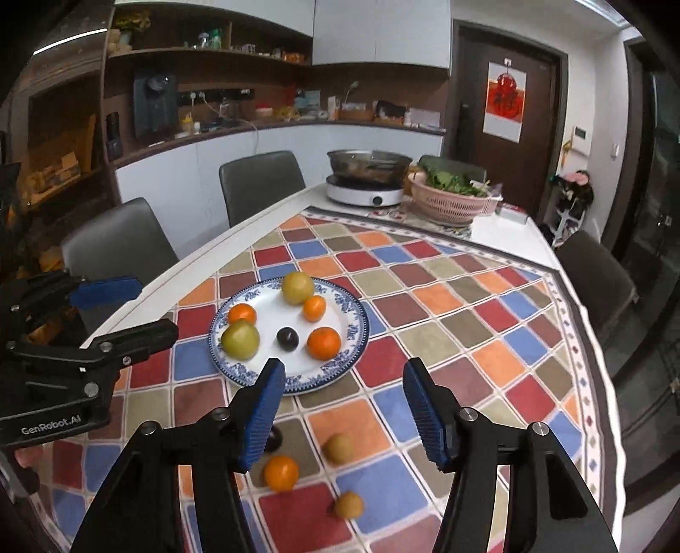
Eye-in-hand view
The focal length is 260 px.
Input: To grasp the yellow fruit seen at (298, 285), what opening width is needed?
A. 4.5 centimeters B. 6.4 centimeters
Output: A.
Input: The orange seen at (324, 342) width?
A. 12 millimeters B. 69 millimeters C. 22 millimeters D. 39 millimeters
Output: D.
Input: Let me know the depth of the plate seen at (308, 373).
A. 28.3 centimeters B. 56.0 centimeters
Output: A.
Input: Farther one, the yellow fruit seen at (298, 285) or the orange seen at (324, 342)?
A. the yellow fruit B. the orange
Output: A.
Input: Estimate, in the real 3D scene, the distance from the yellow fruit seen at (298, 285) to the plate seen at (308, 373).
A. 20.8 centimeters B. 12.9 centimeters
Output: B.
